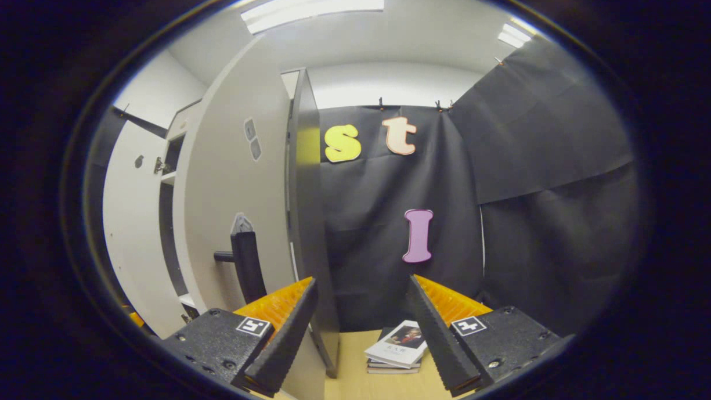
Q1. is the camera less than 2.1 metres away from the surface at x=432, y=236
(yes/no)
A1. yes

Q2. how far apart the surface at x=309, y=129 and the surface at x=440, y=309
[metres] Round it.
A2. It comes to 0.52 metres.

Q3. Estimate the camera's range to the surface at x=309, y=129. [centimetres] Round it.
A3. I'd estimate 47 centimetres.

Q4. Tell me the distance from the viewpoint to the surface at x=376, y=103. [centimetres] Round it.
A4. About 101 centimetres.

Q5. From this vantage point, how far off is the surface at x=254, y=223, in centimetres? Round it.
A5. That's 21 centimetres.

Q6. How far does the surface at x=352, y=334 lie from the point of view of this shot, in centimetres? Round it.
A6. Estimated at 61 centimetres.

